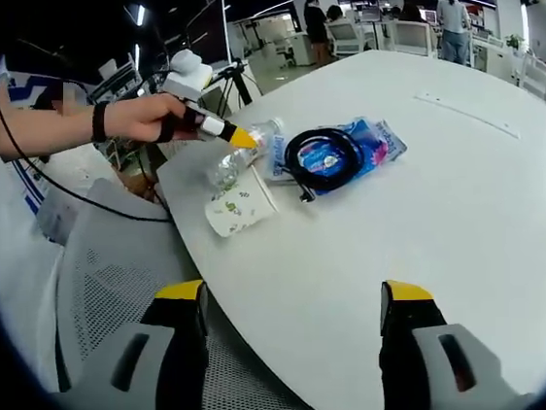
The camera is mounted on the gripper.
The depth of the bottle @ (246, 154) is 33.7 cm.
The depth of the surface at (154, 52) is 301.3 cm.
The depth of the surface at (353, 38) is 189.9 cm.
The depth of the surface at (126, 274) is 18.7 cm.
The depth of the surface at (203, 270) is 25.3 cm.
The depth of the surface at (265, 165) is 35.0 cm.
